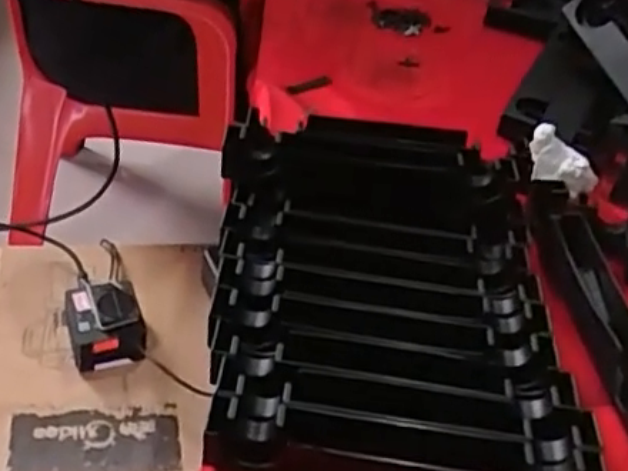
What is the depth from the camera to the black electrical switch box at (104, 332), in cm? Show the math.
Opposite edges: (104, 282), (104, 368)
Physical size across the view ≈ 8.9 cm
Size in pixels = 368 - 282 = 86 px
Focal length ≈ 800 px
Distance = focal length * physical size / size in pixels = 800 * 8.9 / 86 = 82.8 cm
